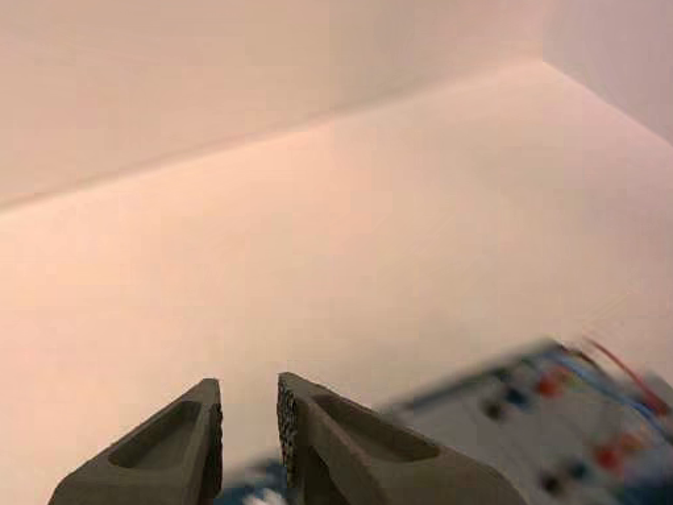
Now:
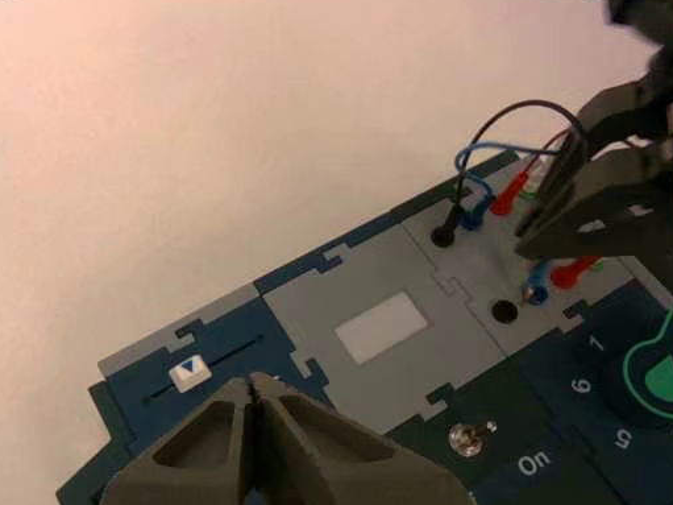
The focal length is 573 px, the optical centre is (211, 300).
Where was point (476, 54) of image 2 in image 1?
[527, 254]
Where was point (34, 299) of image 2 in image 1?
[129, 424]
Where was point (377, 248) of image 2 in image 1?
[437, 415]
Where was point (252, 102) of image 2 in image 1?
[329, 276]
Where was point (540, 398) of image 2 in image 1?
out of view
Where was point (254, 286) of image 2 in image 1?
hidden
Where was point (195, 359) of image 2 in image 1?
[275, 492]
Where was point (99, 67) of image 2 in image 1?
[203, 236]
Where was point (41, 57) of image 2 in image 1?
[156, 223]
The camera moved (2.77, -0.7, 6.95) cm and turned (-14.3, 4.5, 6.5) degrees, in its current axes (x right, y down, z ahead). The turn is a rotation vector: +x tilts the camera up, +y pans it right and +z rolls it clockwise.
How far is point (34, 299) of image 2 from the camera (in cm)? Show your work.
Same point in image 1: (129, 424)
Lens distortion: small
Corrected for the turn = (129, 424) rotated by (14.3, -4.5, -6.5) degrees = (91, 291)
Shift in x = 91 - 34 = 57 px
Pixels from centre = 91 - 211 = -120 px
Depth = (focal length * move right - pixels from centre * move ahead) / shift = (573 * 2.77 - (-120) * 6.95) / 57 = (1587.21 - (-834)) / 57 = 2421.21 / 57 = 42.5 cm
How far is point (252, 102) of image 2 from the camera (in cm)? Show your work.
Same point in image 1: (329, 276)
Lens distortion: small
Corrected for the turn = (329, 276) rotated by (14.3, -4.5, -6.5) degrees = (275, 118)
Shift in x = 275 - 252 = 23 px
Pixels from centre = 275 - 211 = 64 px
Depth = (focal length * move right - pixels from centre * move ahead) / shift = (573 * 2.77 - 64 * 6.95) / 23 = (1587.21 - 444.8) / 23 = 1142.41 / 23 = 49.7 cm
